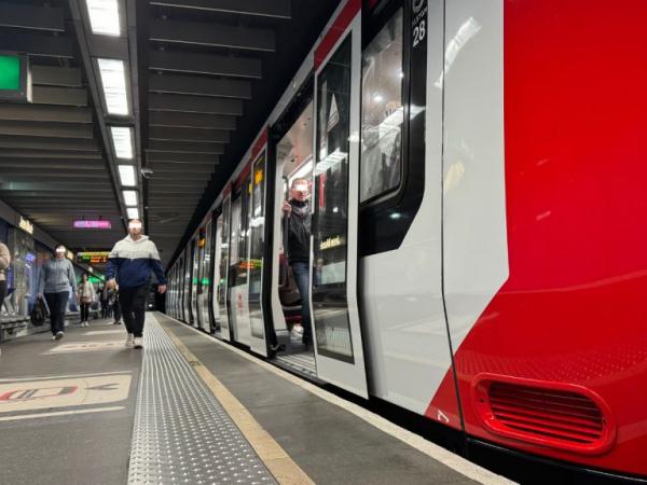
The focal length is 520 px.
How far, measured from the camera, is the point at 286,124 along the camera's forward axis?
19.2 ft

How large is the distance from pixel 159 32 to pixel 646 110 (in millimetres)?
5017

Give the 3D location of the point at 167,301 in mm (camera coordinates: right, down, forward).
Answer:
(-8671, 3277, 29481)

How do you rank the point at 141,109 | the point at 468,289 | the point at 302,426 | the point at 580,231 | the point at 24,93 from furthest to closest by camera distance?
the point at 141,109
the point at 24,93
the point at 302,426
the point at 468,289
the point at 580,231

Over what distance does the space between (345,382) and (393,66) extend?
1725 mm

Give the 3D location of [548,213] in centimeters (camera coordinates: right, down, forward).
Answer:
(71, -9, 164)

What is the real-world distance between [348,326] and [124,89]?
547 centimetres

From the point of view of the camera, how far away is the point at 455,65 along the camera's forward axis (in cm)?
207

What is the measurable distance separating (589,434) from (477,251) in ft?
2.24

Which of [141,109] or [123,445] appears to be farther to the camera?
[141,109]

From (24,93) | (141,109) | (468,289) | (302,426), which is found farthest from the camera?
(141,109)

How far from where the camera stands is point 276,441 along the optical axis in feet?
6.99

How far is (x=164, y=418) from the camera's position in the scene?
8.38ft

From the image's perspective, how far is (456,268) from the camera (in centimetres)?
197

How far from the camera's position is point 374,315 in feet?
8.59

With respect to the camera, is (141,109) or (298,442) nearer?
(298,442)

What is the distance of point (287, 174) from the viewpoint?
30.3 ft

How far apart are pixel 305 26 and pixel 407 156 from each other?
9.96 ft

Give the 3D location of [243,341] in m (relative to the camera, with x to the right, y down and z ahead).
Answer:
(-0.98, 1.21, 6.45)

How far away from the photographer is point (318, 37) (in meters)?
4.96

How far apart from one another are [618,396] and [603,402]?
0.16 feet

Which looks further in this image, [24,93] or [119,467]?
[24,93]

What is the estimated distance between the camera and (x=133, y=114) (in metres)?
7.72
